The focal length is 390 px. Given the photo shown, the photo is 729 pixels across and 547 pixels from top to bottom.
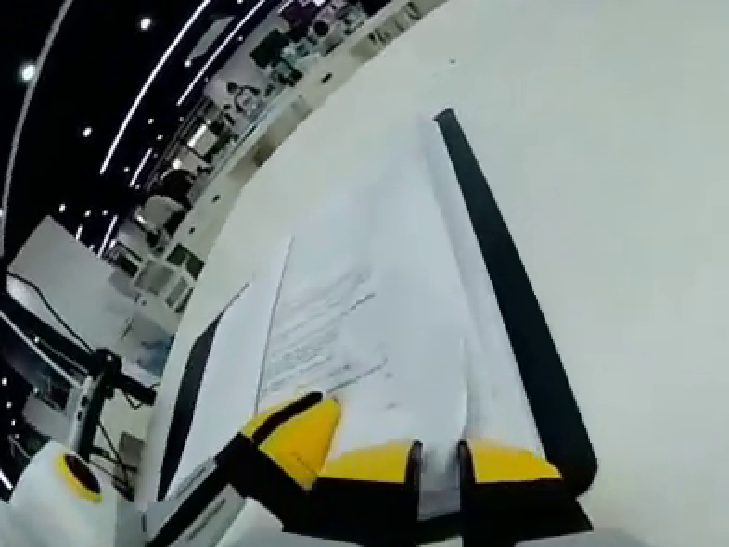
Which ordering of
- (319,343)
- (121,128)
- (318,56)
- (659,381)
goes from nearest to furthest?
(659,381), (319,343), (318,56), (121,128)

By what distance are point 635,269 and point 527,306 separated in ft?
0.15

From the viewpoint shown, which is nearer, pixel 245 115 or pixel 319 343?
pixel 319 343

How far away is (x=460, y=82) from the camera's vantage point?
0.35m

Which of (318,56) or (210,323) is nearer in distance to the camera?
(210,323)

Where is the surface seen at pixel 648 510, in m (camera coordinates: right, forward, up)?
(0.075, 0.072, -0.068)

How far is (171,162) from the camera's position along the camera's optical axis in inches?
211.81

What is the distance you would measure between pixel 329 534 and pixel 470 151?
248 mm

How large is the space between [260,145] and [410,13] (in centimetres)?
254.7

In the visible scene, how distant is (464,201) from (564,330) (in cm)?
11.4

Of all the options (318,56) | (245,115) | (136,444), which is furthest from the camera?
(245,115)

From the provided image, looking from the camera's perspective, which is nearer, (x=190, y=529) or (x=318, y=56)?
(x=190, y=529)

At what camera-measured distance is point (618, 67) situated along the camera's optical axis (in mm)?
184

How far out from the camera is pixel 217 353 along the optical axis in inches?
16.83

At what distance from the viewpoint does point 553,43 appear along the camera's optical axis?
0.26 m

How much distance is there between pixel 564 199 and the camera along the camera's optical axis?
16.5cm

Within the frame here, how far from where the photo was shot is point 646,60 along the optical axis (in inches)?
6.61

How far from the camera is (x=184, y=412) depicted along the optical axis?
0.43 metres

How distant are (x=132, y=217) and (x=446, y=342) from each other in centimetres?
631.2

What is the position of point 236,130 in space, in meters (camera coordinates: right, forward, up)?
(-2.053, 5.605, 2.183)

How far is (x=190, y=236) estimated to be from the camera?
2.80 m

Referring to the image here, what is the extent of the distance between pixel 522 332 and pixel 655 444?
69mm

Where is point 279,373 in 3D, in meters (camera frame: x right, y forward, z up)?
(-0.060, 0.260, -0.068)
